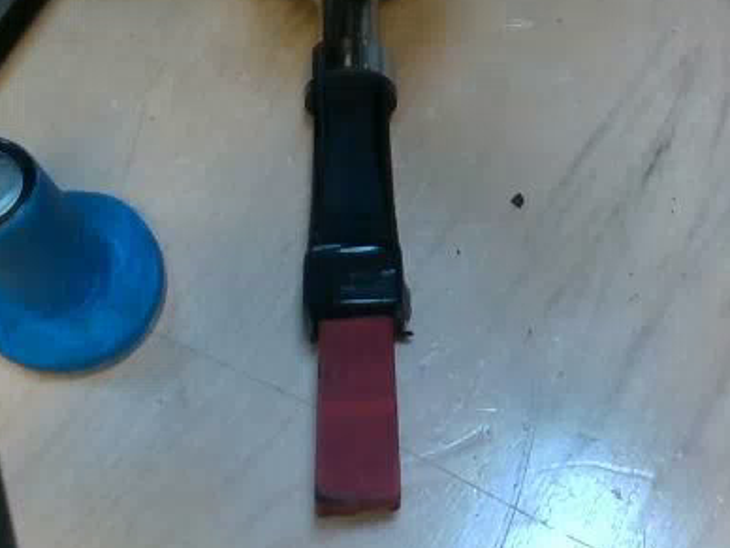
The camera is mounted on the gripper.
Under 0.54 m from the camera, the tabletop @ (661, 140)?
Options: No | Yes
Yes
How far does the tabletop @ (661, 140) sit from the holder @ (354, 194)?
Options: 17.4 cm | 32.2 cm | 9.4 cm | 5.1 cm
9.4 cm
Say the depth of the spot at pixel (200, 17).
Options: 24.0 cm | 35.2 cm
35.2 cm
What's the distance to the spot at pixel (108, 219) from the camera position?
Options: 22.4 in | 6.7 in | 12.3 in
12.3 in
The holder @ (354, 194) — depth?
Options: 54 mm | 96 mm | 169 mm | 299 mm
299 mm
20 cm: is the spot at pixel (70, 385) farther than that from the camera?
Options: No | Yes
Yes
